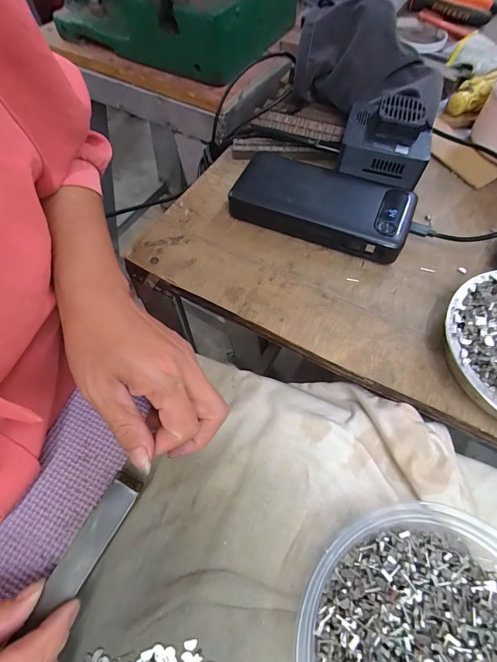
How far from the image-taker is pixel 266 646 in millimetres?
191

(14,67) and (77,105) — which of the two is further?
(77,105)

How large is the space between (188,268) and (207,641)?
252 millimetres

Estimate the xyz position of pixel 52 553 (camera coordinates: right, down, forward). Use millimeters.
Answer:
(-124, 141, 215)

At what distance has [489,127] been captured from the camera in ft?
1.085

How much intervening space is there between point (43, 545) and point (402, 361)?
27.2 centimetres

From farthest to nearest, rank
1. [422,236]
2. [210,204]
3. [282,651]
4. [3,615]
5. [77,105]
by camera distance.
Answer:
[210,204] → [422,236] → [77,105] → [282,651] → [3,615]

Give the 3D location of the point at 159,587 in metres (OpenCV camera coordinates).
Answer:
(-0.053, 0.153, 0.202)

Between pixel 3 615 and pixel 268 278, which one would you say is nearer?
pixel 3 615

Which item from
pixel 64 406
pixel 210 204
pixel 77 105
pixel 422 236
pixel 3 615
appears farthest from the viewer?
pixel 210 204

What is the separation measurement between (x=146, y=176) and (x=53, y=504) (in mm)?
1536

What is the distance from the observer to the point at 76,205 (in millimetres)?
246

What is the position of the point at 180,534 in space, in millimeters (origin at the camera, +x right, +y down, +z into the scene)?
(-44, 131, 217)

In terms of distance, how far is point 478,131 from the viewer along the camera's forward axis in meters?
0.350

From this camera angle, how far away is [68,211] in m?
0.238

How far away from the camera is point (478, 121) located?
34.7 centimetres

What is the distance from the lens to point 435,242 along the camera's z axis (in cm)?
29.2

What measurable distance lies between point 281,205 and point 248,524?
245 mm

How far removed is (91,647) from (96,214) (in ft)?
0.917

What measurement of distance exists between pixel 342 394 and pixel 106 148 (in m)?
0.294

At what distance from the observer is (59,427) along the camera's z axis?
0.253m

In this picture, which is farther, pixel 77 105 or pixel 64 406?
pixel 64 406

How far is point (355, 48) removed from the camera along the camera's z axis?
0.323 metres
